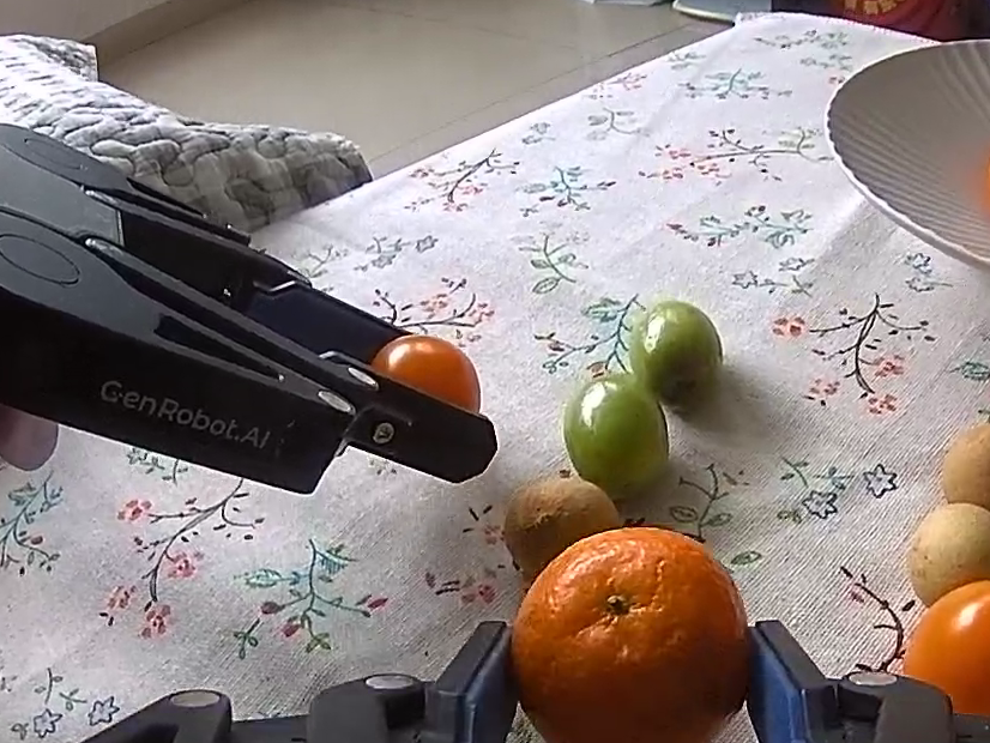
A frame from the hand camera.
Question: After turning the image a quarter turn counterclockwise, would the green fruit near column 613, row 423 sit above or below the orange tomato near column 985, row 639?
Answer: Below

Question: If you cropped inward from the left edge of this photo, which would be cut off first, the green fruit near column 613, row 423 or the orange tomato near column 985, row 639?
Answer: The green fruit

